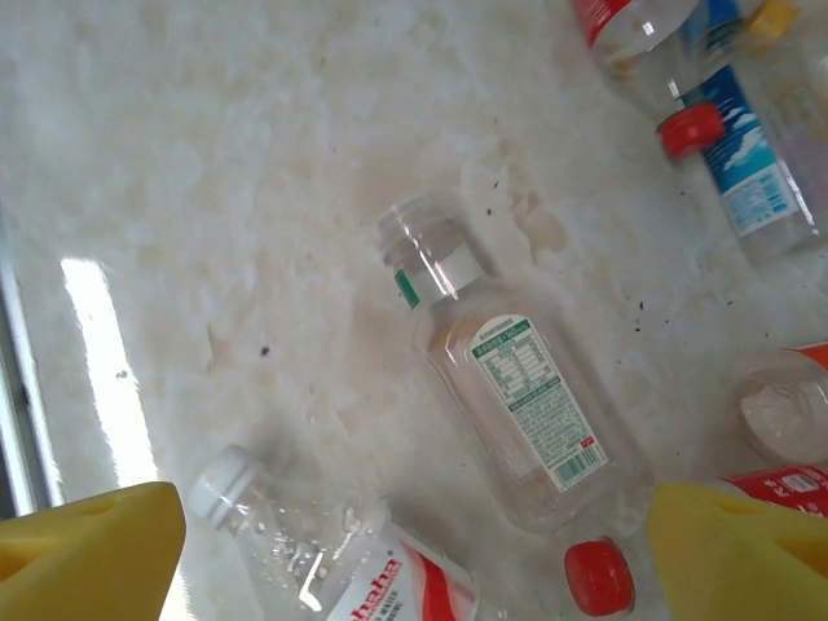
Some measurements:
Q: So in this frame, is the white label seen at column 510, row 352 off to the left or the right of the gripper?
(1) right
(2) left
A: 1
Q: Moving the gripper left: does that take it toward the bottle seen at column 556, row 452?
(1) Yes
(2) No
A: 2
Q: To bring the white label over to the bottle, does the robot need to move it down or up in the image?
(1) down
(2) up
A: 1
